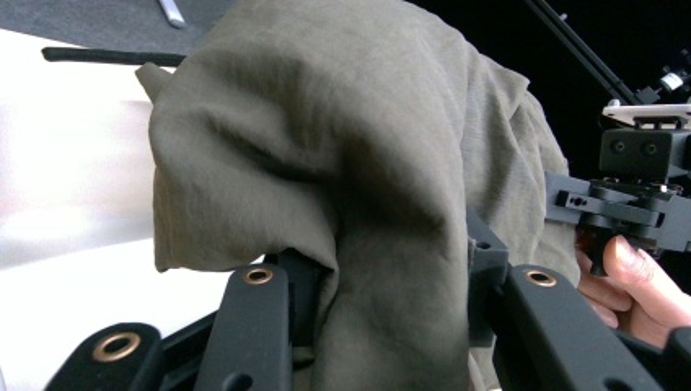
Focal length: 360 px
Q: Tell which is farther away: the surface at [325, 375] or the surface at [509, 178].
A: the surface at [509, 178]
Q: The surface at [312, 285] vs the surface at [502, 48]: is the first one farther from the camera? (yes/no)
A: no
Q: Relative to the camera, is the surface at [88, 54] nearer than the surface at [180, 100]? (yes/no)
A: no
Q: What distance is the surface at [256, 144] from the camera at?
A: 8.0 centimeters
